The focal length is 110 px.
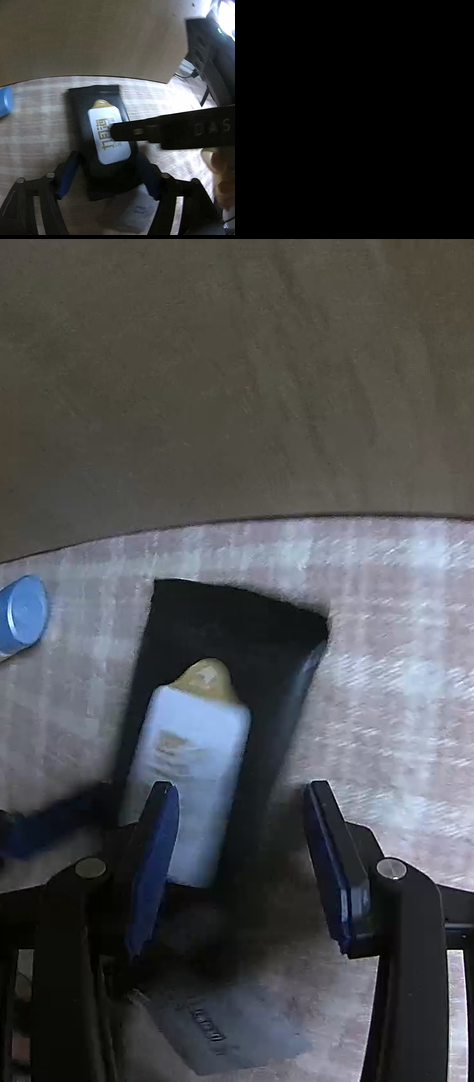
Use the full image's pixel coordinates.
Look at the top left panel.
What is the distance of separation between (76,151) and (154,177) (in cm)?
7.9

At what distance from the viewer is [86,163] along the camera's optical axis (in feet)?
0.332

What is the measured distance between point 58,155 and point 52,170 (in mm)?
19

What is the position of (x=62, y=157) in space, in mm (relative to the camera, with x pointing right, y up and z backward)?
(-60, -45, -107)

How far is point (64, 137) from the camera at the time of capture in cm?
11.8

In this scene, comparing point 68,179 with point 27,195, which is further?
point 68,179

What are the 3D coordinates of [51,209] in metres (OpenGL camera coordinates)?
(-0.035, -0.051, -0.038)

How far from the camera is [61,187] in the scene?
0.058 m

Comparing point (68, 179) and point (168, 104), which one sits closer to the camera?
point (68, 179)

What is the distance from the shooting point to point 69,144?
0.117m

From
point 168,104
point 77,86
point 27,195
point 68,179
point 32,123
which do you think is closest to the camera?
point 27,195

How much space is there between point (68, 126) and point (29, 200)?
0.314 feet

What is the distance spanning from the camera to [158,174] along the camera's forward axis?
7.5cm

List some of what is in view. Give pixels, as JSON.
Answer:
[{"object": "black wipes pack", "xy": [105, 133]}]

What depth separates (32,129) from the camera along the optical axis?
4.12 inches

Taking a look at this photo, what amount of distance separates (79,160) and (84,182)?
0.088 ft

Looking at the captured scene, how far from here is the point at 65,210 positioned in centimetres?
7.7

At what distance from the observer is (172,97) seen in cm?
23.0
